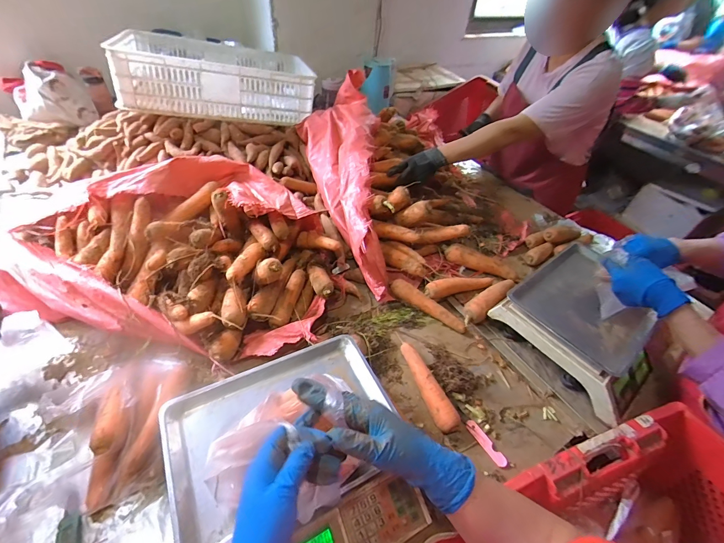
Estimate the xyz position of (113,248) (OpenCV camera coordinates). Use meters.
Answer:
(-0.556, -0.052, 0.769)

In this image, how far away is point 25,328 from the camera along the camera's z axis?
66.6cm

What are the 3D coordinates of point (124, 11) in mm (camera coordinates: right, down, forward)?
(-986, -1080, 1426)

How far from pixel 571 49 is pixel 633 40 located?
138.8cm

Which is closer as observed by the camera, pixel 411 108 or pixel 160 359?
pixel 160 359

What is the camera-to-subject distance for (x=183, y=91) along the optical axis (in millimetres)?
1059

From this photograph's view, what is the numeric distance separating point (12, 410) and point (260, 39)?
161.1 centimetres

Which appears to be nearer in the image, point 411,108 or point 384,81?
point 384,81

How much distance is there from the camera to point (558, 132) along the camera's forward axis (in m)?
1.049

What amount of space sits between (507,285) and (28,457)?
3.183ft

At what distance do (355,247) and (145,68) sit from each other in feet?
2.647

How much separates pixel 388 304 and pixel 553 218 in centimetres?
75.5

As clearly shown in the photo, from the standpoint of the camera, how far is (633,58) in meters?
2.016

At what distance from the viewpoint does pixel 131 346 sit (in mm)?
741

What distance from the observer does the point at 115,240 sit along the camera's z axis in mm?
778

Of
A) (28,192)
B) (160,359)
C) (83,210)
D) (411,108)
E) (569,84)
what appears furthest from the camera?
(411,108)

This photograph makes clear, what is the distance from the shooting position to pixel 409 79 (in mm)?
2158

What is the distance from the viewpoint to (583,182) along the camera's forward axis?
129.6 cm

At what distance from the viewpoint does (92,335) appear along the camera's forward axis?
2.474 ft

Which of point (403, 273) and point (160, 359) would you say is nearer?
point (160, 359)

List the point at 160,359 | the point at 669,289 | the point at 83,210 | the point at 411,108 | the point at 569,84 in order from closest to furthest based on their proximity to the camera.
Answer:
the point at 669,289 → the point at 160,359 → the point at 83,210 → the point at 569,84 → the point at 411,108

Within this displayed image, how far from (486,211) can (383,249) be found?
0.492 meters

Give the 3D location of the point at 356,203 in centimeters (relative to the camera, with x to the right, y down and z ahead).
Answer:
(-1.6, -18.1, 92.0)
